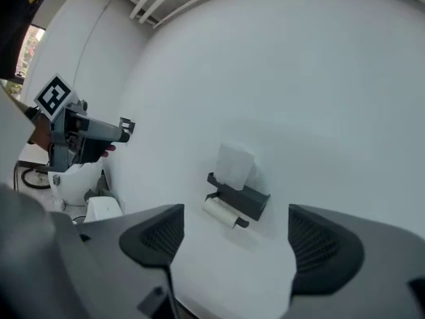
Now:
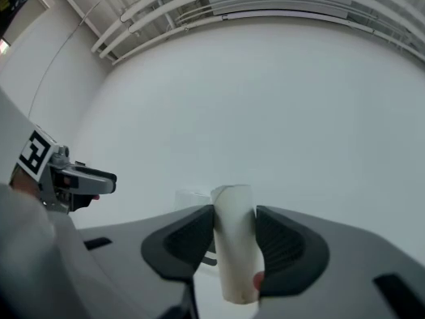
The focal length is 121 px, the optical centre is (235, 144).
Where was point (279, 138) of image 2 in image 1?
[339, 103]
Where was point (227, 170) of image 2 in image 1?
[277, 128]
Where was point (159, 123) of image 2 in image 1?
[206, 77]
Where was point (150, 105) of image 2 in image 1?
[196, 60]
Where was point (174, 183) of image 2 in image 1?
[218, 136]
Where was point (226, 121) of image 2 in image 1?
[280, 77]
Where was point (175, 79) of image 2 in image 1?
[223, 34]
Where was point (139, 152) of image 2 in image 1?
[185, 105]
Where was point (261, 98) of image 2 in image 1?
[322, 56]
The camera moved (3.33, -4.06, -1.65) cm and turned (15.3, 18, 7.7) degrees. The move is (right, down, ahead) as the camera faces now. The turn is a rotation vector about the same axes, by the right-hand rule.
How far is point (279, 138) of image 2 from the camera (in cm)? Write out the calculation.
Match in image 1: (339, 103)
Lens distortion: too large to triangulate
Depth by eye ≈ 37.8 cm
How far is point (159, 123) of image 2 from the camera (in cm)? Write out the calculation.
Match in image 1: (206, 77)
Lens distortion: too large to triangulate
Depth by eye ≈ 51.2 cm
